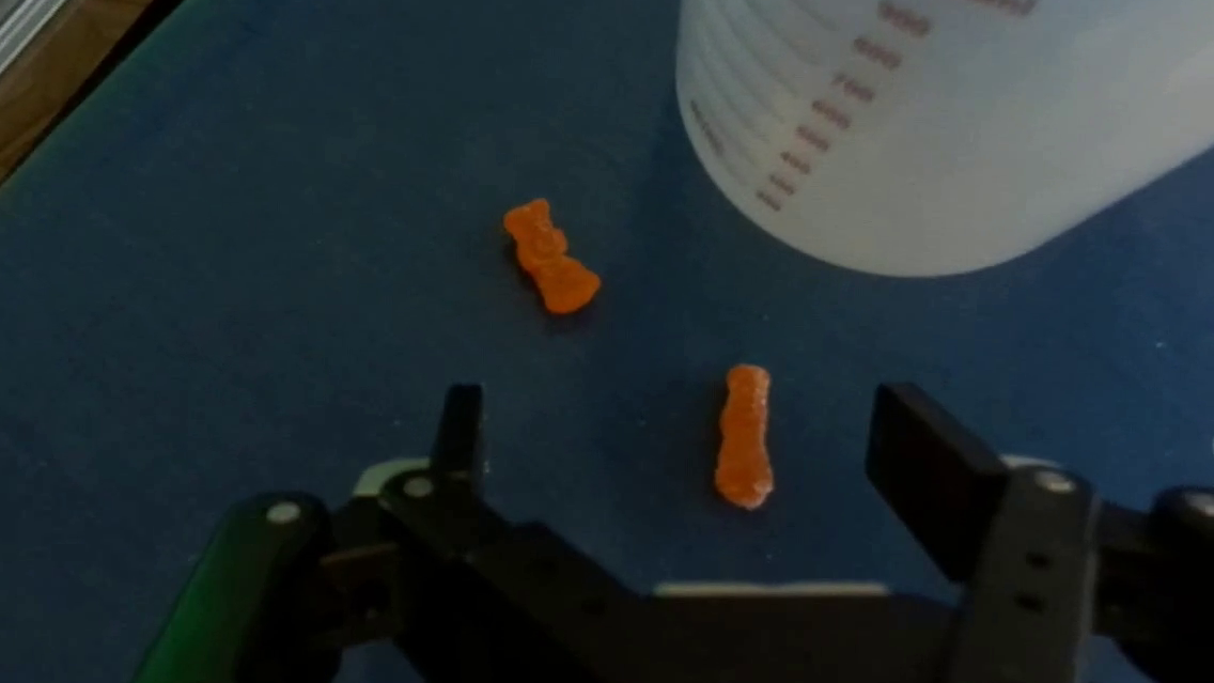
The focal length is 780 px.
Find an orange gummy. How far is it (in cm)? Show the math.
Location: (744, 440)
Endpoints: (743, 365), (743, 508)
Size in pixels = 508 - 365 = 143 px
True size ≈ 3.2 cm
Depth = focal length × true size / size in pixels = 780 × 3.2 / 143 = 17.5 cm
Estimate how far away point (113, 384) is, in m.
0.178
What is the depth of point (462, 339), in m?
0.183
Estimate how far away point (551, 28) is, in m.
0.207
